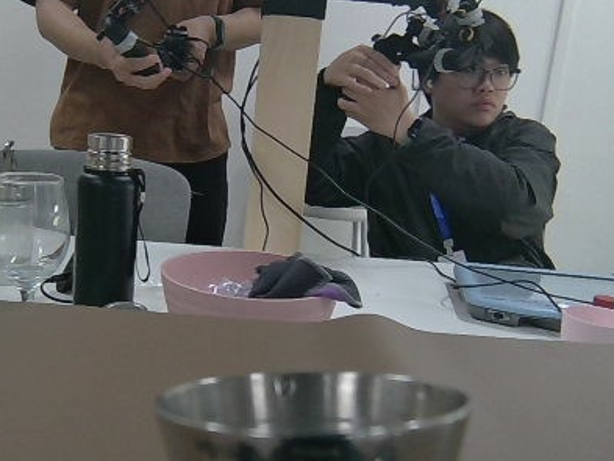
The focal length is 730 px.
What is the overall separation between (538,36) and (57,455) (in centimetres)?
251.5

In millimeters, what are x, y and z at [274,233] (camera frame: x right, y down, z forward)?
(-55, 5, 1203)

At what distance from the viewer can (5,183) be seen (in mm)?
652

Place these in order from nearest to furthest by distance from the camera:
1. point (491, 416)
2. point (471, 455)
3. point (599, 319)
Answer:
point (471, 455), point (491, 416), point (599, 319)

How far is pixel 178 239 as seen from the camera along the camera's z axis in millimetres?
1339

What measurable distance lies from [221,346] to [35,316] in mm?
155

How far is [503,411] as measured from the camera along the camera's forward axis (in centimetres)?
48.5

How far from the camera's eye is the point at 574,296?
1.083 metres

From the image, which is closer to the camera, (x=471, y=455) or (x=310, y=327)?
(x=471, y=455)

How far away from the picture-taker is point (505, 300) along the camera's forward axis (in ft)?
3.395

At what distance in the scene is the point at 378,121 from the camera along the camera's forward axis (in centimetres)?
124.8

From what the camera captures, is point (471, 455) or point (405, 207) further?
point (405, 207)

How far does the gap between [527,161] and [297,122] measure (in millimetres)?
508

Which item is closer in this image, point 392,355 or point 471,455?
point 471,455

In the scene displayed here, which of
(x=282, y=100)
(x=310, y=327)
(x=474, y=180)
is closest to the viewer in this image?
(x=310, y=327)

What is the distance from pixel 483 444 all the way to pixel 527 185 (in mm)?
998

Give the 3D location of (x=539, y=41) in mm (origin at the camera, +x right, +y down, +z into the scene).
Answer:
(788, -642, 2583)

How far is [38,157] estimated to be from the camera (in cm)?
131.7

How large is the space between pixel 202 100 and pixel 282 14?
1.582 feet

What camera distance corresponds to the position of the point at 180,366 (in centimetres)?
49.8

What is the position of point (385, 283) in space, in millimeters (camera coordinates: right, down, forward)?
(123, 84, 1160)

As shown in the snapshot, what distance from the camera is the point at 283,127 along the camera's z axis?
46.62 inches

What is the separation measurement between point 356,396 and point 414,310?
2.833ft
